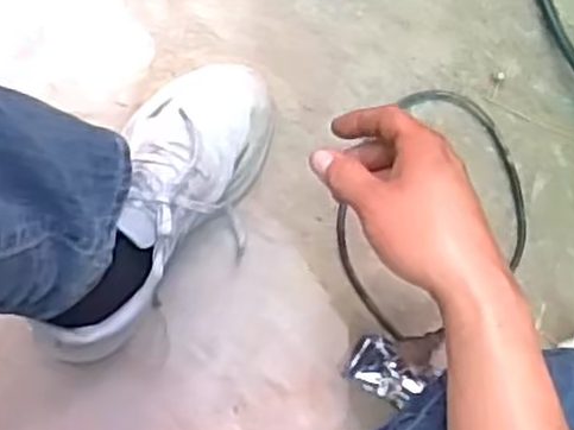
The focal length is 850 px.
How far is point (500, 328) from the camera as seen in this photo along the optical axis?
0.436m

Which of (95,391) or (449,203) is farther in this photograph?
(95,391)

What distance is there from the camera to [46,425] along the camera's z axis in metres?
0.736

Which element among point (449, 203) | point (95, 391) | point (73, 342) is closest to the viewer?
point (449, 203)

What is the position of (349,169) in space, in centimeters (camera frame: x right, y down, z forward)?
(3.8, -2.7, 49.9)

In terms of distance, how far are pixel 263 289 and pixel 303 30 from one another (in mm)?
233

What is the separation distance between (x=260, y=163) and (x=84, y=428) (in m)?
0.266

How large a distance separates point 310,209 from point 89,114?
0.687 feet

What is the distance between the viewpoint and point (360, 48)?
755 millimetres

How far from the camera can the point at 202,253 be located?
74.7 centimetres

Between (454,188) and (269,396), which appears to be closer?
(454,188)

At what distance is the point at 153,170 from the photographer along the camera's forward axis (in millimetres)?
669

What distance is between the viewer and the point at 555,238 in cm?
73.9

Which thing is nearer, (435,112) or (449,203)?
(449,203)

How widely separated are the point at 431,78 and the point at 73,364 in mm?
395

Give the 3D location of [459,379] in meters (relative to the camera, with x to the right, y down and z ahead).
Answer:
(0.091, 0.086, 0.444)

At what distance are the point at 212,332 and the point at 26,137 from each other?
0.311 meters

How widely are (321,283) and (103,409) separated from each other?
0.691 feet

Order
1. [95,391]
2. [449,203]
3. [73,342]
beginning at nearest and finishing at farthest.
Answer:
[449,203], [73,342], [95,391]

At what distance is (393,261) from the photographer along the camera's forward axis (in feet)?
1.529

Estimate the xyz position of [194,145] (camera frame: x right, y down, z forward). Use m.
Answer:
(-0.073, -0.057, 0.693)

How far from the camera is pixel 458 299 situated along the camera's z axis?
445mm

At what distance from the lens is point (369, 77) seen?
2.474 feet
